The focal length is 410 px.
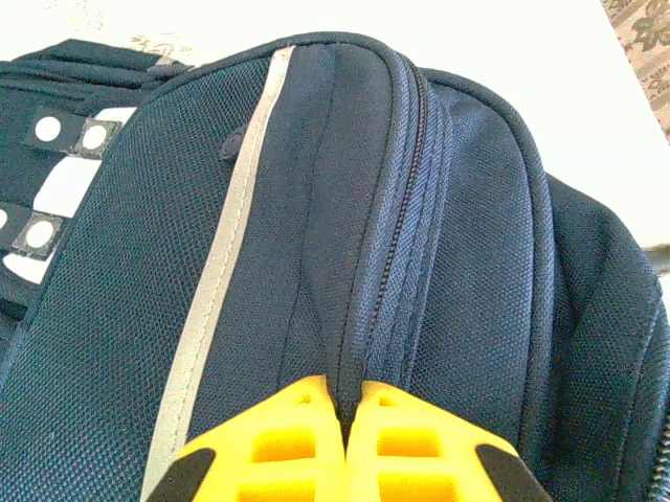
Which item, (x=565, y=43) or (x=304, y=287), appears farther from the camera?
(x=565, y=43)

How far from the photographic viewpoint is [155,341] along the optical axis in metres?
0.11

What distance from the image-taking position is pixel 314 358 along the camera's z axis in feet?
0.31

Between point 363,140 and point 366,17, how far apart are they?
417 mm

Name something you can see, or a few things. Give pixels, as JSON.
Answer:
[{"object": "student bag", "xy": [126, 272]}]

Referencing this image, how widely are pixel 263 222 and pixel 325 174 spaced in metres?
0.02

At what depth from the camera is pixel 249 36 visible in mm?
397

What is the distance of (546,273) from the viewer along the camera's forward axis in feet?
0.33

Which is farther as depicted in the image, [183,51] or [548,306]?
[183,51]

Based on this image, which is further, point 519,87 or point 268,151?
point 519,87

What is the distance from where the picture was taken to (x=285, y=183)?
0.370ft

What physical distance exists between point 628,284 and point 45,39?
0.44 metres

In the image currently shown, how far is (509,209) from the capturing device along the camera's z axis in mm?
109

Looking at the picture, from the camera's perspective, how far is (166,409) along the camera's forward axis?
10.3 cm

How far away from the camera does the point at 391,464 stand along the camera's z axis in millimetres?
59

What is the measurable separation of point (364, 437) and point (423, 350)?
3.6 centimetres

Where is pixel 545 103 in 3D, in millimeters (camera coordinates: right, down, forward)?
(249, -179, 486)

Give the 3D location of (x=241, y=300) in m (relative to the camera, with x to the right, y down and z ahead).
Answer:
(-0.026, 0.013, 0.108)
